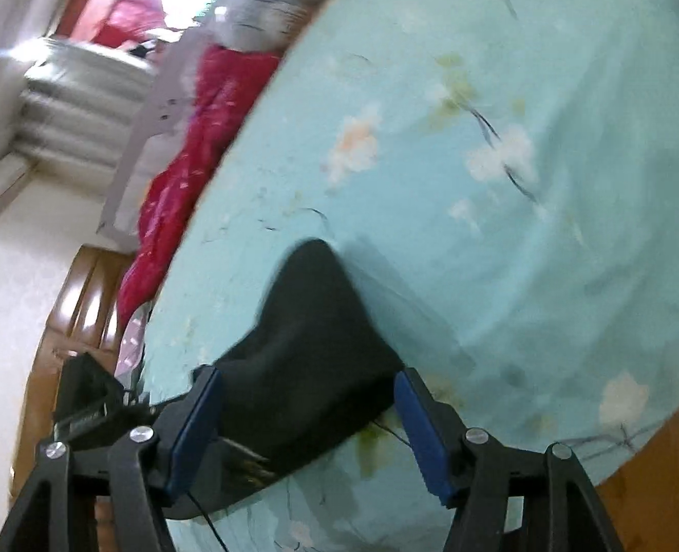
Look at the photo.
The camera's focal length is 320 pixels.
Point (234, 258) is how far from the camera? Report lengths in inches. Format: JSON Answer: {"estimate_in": 18}
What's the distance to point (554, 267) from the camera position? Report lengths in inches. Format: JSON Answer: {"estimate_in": 4}
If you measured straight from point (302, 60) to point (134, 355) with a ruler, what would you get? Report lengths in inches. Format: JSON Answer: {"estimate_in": 45}
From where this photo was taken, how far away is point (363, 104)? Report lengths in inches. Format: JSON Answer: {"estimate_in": 11}
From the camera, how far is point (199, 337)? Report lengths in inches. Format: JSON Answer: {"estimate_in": 18}
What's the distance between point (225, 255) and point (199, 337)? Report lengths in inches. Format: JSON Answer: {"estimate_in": 6}
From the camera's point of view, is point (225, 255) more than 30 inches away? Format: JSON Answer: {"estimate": false}
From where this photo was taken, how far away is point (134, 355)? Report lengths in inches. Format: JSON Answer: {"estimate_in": 40}
